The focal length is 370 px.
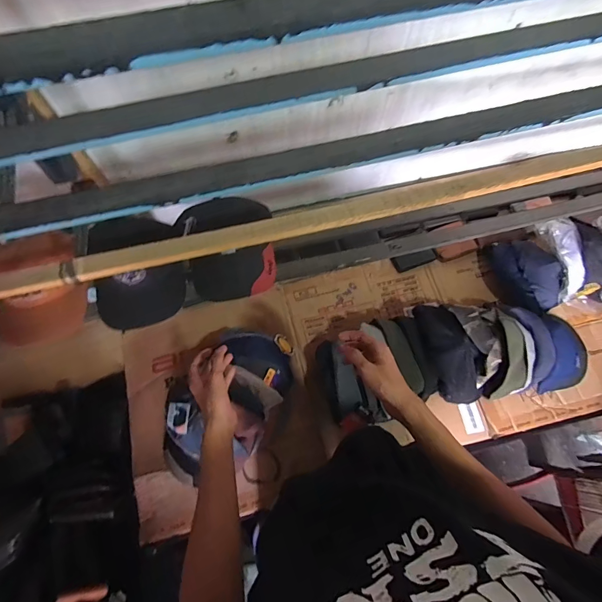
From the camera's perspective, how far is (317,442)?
2.852ft

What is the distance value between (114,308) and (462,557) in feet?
2.211

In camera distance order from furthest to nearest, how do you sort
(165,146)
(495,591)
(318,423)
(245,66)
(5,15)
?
(318,423)
(165,146)
(245,66)
(5,15)
(495,591)

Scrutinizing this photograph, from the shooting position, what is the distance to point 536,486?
4.739 ft

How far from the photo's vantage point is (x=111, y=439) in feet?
2.746

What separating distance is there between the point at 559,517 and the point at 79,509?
1179 mm

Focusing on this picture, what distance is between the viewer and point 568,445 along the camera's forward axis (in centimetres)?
146.5

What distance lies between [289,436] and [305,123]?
2.346 ft

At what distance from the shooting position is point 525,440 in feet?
4.817

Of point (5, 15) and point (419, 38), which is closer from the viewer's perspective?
point (5, 15)

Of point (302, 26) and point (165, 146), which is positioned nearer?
point (302, 26)

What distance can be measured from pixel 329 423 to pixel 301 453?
0.298 ft

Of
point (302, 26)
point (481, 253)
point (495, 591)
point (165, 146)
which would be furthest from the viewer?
point (481, 253)

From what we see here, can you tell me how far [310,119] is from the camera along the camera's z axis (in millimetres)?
798

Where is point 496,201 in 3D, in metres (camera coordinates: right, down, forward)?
(0.521, -0.267, 0.984)

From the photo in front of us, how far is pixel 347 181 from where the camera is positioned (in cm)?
106.8

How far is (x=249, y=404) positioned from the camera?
30.26 inches

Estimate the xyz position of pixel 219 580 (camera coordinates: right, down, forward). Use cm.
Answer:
(-9.2, 30.8, 43.3)

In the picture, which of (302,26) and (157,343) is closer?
(302,26)

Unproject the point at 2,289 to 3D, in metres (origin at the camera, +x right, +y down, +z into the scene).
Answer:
(-0.418, -0.017, 0.503)

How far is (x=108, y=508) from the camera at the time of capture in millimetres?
783

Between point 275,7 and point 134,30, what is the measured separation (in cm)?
9.1

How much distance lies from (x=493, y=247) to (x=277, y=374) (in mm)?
663
